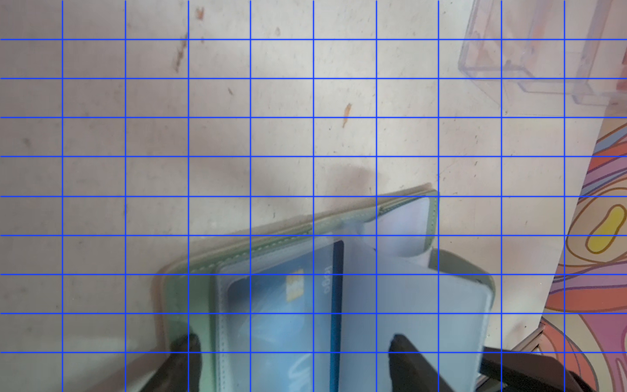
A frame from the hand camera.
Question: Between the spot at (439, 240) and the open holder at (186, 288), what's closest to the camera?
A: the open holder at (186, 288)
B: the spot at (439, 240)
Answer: A

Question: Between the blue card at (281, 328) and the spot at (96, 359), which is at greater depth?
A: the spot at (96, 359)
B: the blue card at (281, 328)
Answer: B

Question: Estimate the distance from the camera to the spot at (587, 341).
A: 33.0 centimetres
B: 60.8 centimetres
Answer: B

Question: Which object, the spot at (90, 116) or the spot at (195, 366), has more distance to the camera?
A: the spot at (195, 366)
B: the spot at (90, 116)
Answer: A

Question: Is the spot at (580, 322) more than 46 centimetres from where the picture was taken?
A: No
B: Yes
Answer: B

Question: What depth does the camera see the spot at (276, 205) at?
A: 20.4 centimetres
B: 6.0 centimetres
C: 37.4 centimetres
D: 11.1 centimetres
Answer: D

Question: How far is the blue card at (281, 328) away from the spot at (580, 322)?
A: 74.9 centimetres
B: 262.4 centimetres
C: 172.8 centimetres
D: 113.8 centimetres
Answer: A

